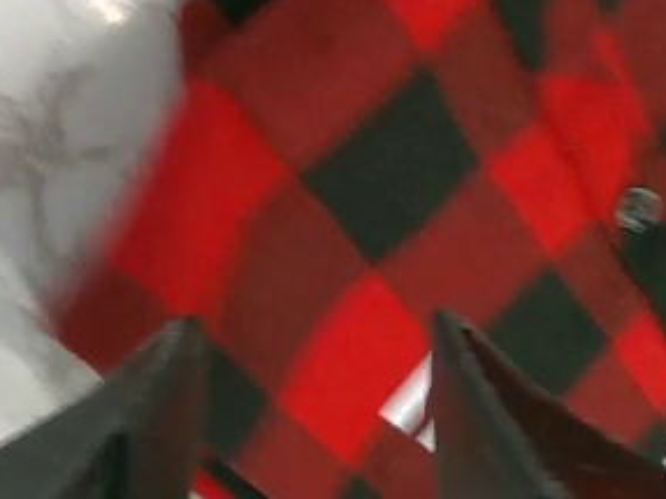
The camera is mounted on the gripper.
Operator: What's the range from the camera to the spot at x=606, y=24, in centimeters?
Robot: approx. 23.6 centimeters
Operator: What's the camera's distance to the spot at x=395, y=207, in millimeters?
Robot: approx. 211 millimeters
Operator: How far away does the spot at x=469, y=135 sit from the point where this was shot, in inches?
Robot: approx. 8.5 inches
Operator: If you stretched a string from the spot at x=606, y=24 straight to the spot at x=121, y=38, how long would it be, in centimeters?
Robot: approx. 12.4 centimeters
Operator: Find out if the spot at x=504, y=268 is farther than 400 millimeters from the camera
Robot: no
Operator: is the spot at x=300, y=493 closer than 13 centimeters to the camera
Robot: no
